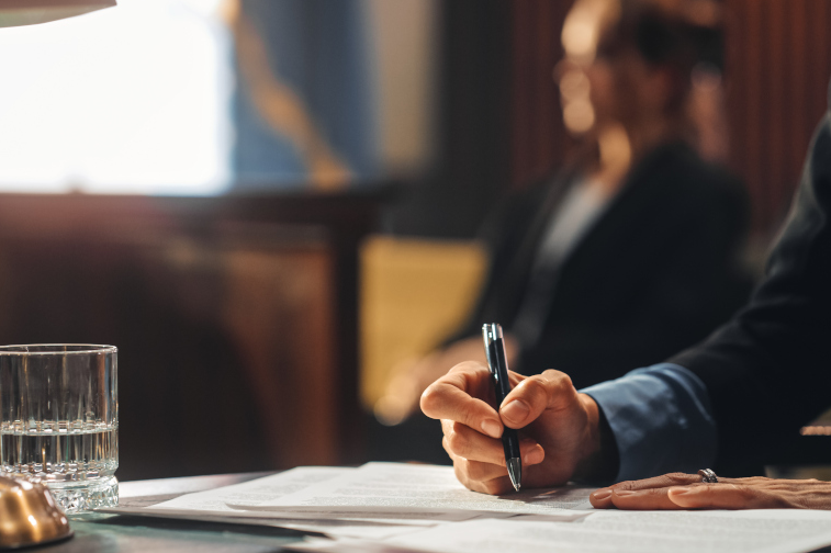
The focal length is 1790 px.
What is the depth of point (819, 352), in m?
1.307
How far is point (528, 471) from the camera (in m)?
1.073
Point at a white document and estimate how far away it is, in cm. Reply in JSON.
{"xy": [652, 541], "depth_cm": 89.4}
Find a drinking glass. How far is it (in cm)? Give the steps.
Pixel: (53, 418)
Edges: (9, 346), (102, 505)
Apparent size = √((102 − 9)² + (505 − 346)²) = 184 px
Physical size ≈ 10.3 cm
Depth = focal length × physical size ÷ apparent size = 1790 × 10.3 ÷ 184 = 100.2 cm
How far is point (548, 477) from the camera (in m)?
1.085
